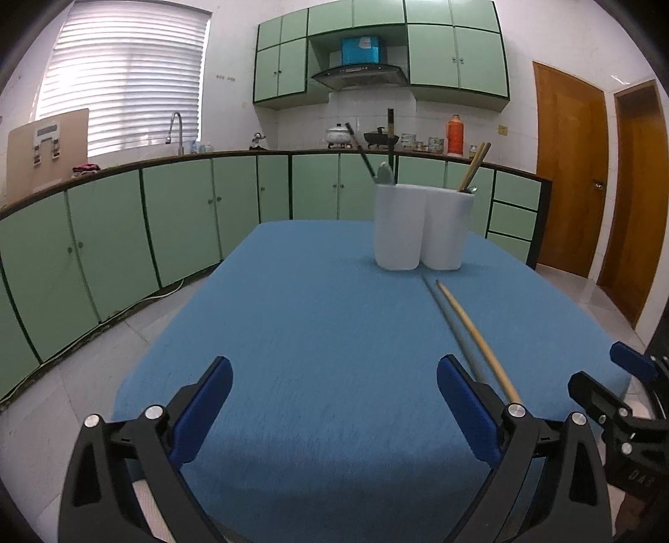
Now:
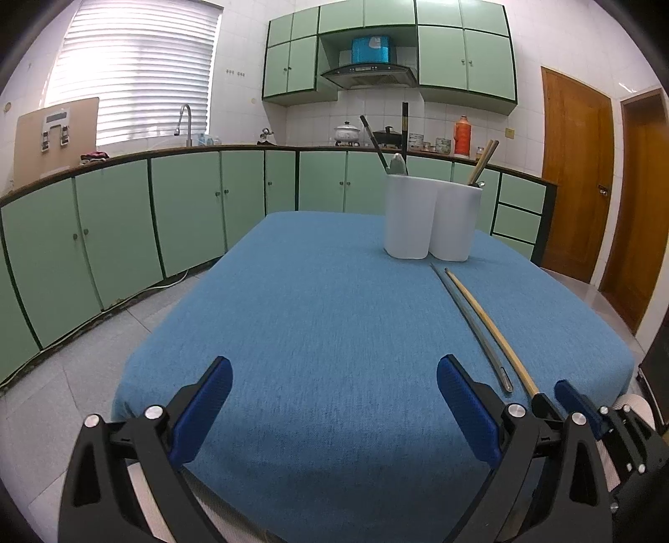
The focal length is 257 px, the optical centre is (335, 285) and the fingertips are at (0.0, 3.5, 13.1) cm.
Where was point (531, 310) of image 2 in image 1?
[524, 322]
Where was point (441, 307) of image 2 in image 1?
[432, 322]
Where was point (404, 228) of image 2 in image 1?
[394, 239]
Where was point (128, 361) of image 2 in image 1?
[126, 373]
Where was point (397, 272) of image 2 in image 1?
[387, 285]
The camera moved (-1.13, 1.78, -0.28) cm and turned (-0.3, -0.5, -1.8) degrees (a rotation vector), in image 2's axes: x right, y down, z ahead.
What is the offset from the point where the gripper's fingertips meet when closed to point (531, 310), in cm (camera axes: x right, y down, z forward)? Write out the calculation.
Match in image 1: (524, 322)
Lens distortion: too large to triangulate
Depth ≈ 24.8 cm
Right of the camera ≈ 24.2 cm
Down from the camera ≈ 3.2 cm
From the fingertips = (right, down, depth) − fingertips = (24.2, 3.2, 24.8) − (0.0, 3.5, 13.1) = (24.2, -0.3, 11.7) cm
Between the fingers? no
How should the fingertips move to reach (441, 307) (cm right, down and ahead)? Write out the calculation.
Match in image 1: (432, 322)
Lens distortion: too large to triangulate
Depth ≈ 25.3 cm
Right of the camera ≈ 11.2 cm
Down from the camera ≈ 2.3 cm
From the fingertips = (right, down, depth) − fingertips = (11.2, 2.3, 25.3) − (0.0, 3.5, 13.1) = (11.2, -1.2, 12.2) cm
Between the fingers? no
